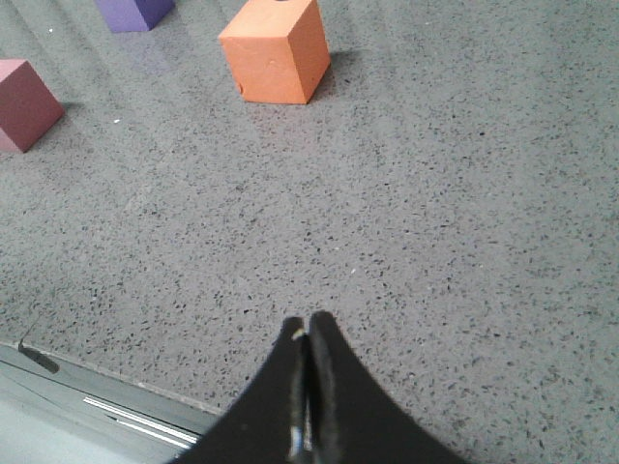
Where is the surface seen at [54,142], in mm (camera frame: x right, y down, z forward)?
(-237, -73, 438)

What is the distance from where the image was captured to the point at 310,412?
9.7 cm

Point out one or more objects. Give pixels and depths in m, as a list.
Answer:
- orange cube [276,50]: 0.346 m

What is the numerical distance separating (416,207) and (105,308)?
19.5 centimetres

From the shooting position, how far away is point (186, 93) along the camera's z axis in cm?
43.3

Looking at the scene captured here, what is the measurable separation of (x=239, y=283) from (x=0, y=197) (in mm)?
260

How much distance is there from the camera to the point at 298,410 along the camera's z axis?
0.075 metres

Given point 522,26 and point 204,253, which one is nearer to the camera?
point 204,253

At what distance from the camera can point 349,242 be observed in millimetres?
270

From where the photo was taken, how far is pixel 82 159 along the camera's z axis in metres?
0.405

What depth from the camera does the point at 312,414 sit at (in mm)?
96

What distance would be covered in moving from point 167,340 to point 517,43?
1.030 ft

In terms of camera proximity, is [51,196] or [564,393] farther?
[51,196]

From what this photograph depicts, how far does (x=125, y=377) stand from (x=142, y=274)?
68mm

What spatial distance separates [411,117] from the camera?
0.327 metres

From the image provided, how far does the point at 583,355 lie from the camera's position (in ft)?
0.653

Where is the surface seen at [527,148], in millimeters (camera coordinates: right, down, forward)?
(126, -43, 280)

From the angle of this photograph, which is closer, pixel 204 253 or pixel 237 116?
pixel 204 253
